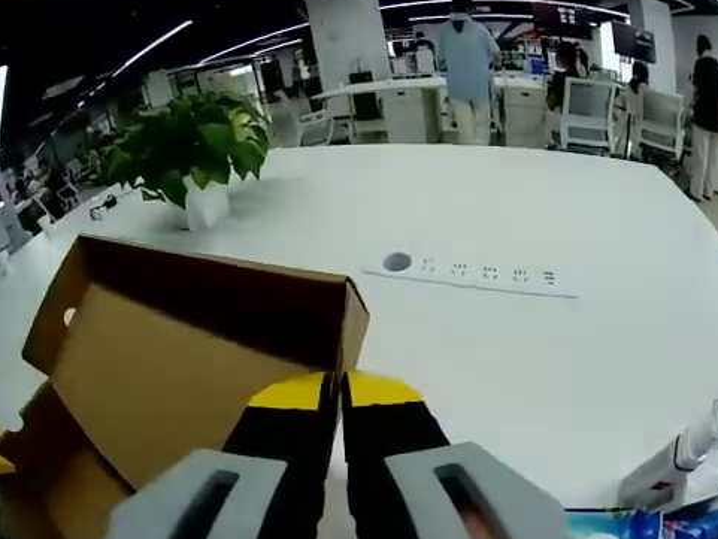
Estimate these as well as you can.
the lid located at (191, 353) depth from viewpoint	0.18 m
Euclidean the lid located at (191, 353)–the point at (153, 360)	0.04 m
farther from camera (the point at (338, 27) vs the point at (541, 135))	the point at (338, 27)
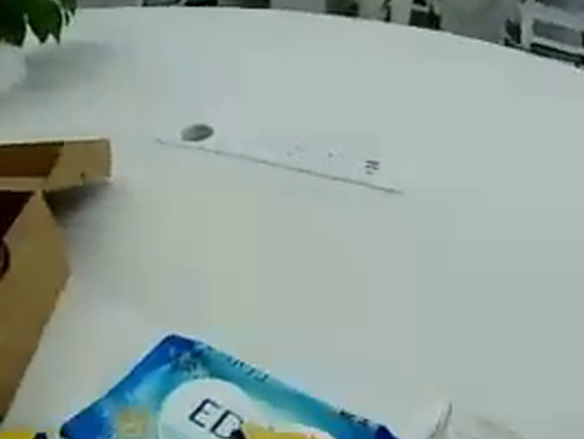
the point at (47, 157) depth from viewpoint	0.45 m
Euclidean the point at (320, 91)–the point at (195, 274)	0.38 m
farther from camera (the point at (195, 274) vs the point at (25, 18))	the point at (25, 18)
